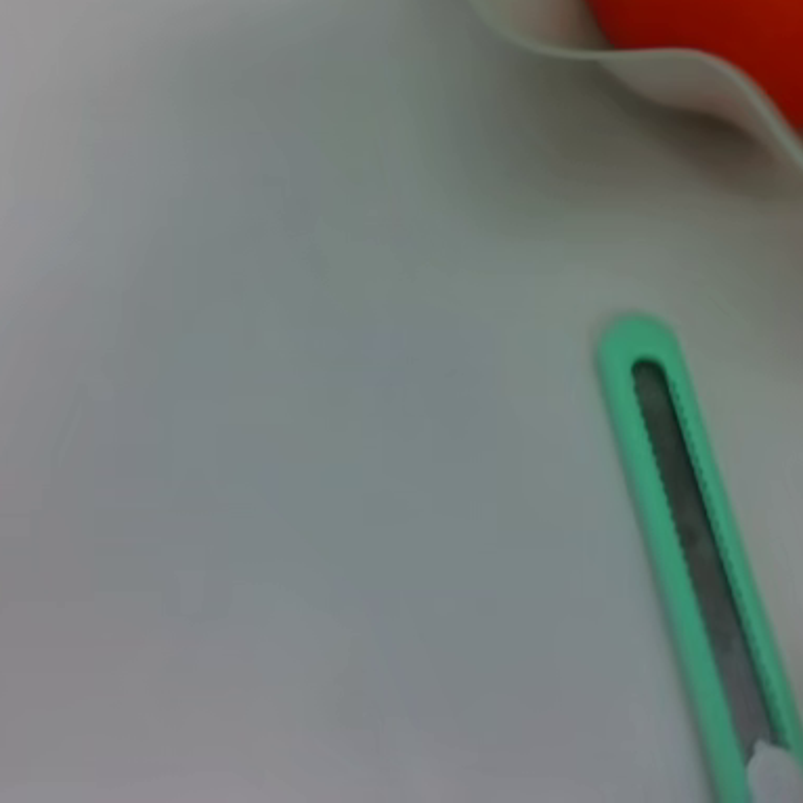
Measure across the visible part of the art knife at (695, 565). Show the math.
True span ≈ 1.6 cm
Edge pixels: (654, 578), (744, 552)
Span in the image = √((744 - 654)² + (578 - 552)²) = 94 px
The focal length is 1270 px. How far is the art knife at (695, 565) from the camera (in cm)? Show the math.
Depth = focal length × true span / span in the image = 1270 × 1.6 / 94 = 21.6 cm
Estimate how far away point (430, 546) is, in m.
0.220
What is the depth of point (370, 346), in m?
0.239
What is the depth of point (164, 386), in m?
0.232
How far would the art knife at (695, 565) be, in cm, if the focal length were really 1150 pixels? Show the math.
Depth = focal length × true span / span in the image = 1150 × 1.6 / 94 = 19.6 cm
